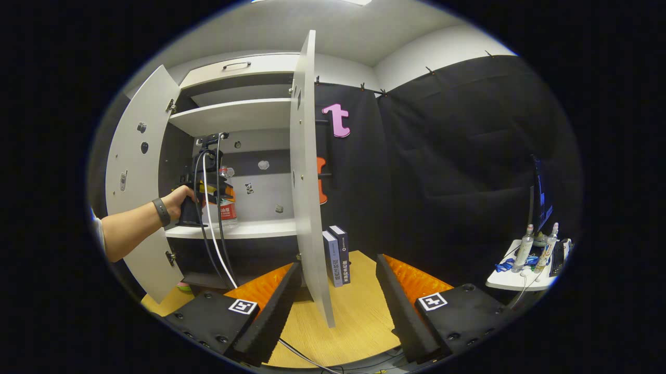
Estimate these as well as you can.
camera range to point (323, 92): 986 mm
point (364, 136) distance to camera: 1078 mm
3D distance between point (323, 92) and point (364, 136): 470 mm
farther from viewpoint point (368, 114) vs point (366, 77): point (366, 77)
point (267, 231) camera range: 501 mm
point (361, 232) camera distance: 1090 mm
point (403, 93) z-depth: 970 mm
